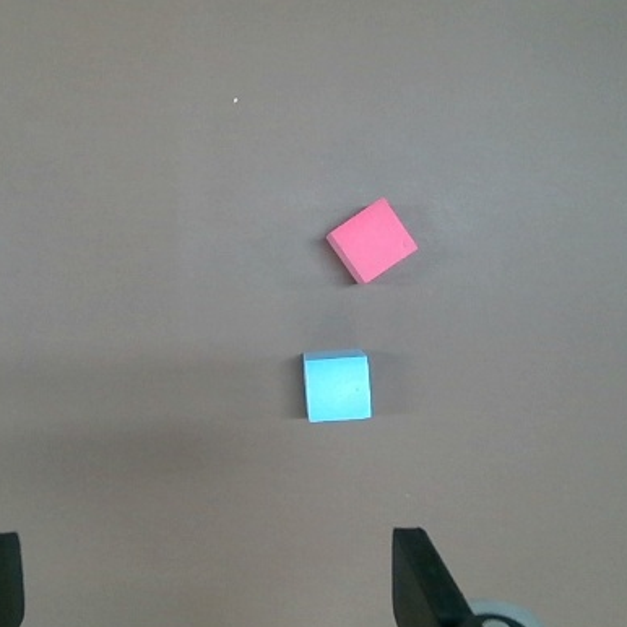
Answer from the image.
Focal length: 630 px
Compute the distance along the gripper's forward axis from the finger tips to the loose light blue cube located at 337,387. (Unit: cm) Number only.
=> 42.8
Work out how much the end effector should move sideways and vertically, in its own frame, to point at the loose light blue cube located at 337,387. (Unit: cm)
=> right: 9.8, down: 6.1
